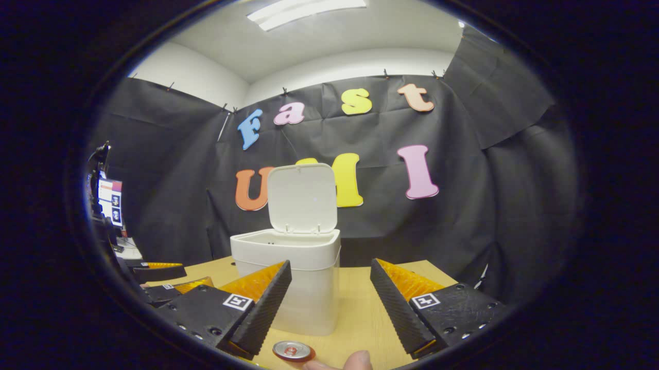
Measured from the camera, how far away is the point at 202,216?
36.06 inches

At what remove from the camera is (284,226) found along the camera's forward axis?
43.5cm

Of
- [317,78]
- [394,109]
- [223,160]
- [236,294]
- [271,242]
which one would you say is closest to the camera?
[236,294]

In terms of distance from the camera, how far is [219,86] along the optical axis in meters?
1.12

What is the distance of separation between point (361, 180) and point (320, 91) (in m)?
0.81

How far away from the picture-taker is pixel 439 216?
64.6 cm

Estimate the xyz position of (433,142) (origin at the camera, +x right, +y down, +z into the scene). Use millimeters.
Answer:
(523, -278, 688)

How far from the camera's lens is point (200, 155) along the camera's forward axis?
0.95 m

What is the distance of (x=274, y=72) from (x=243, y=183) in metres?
1.70

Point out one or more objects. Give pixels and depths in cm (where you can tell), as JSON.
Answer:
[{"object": "pop can", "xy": [293, 351]}, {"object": "bin", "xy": [310, 291], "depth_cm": 22.9}]

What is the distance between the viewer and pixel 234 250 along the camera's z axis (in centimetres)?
24.3

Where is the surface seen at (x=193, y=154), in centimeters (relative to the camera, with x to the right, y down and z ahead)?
(-105.9, -31.2, 90.2)

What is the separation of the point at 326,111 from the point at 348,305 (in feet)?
3.66

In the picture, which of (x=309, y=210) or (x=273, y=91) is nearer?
(x=309, y=210)

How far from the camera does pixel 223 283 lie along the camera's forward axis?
17.93 inches

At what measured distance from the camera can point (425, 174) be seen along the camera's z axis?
2.230 ft

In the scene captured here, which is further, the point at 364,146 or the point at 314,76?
the point at 314,76

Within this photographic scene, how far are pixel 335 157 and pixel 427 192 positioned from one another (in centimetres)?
49.7
